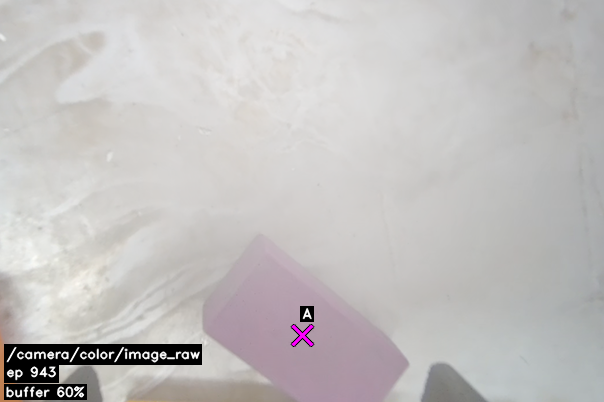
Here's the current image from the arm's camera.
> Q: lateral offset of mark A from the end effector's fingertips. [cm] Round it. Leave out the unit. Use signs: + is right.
+1
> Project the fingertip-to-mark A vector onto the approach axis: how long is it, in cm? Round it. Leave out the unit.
2
